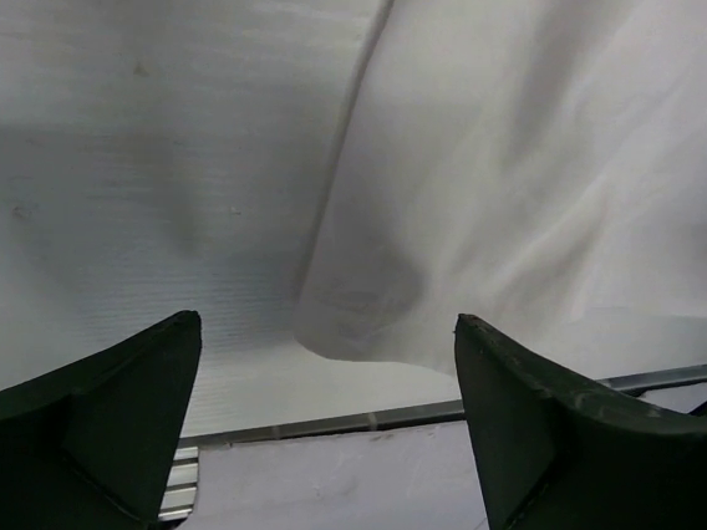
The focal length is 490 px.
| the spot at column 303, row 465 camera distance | 27 cm |
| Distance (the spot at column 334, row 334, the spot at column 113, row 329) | 8 cm |
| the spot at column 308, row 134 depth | 13 cm |
